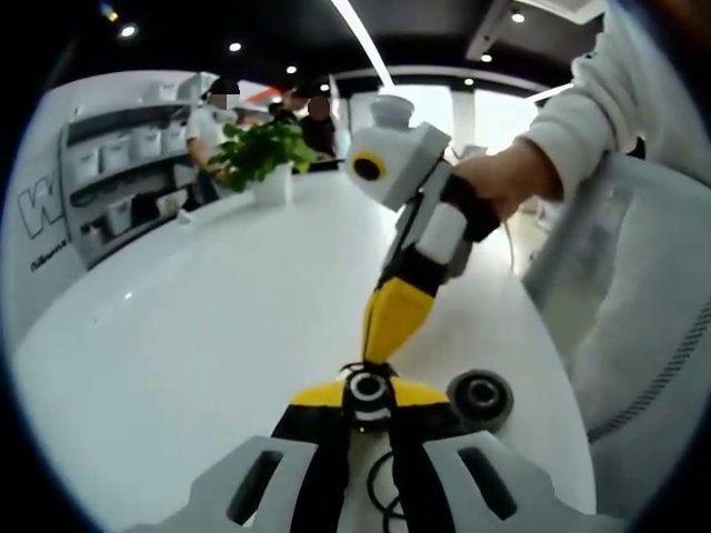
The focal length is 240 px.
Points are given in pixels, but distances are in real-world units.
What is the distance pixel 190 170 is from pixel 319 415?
10.116ft

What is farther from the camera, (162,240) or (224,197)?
(224,197)

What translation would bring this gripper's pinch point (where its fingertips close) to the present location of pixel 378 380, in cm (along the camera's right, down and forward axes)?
(0.5, 0.2, 0.7)

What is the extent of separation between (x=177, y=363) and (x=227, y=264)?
0.673ft

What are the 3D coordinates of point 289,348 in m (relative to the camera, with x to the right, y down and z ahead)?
(-0.058, 0.059, 0.174)

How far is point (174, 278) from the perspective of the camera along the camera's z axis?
29.8 cm

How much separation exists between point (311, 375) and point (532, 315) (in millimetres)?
202

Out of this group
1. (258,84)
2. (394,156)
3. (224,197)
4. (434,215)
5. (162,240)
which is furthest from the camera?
(258,84)

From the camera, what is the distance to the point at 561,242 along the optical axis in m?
0.194

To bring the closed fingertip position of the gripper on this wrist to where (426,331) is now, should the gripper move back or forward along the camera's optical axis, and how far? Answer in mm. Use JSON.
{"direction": "forward", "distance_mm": 67}

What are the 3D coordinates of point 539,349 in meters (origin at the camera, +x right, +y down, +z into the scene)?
(0.143, 0.062, 0.145)

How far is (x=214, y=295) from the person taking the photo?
0.247 meters

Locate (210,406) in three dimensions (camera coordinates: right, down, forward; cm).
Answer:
(-10.6, 9.3, 11.9)

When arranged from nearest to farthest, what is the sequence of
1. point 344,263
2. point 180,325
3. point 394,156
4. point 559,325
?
point 394,156 < point 559,325 < point 180,325 < point 344,263

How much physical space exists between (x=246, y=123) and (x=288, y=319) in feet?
11.752

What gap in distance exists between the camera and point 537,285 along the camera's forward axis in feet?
0.724

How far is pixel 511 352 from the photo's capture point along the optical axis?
149 millimetres

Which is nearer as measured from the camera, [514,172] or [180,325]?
[514,172]

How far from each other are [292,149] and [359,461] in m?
0.741

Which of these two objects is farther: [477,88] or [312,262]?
[477,88]

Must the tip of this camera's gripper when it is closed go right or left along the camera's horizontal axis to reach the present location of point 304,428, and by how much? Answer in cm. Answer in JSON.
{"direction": "left", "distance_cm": 2.3}

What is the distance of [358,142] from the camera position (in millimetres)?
158

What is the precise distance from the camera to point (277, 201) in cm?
71.8

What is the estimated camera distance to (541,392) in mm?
112

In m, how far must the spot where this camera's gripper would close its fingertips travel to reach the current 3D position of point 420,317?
0.045

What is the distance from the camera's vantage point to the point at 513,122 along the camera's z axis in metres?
3.485

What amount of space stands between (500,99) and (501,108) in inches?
8.63
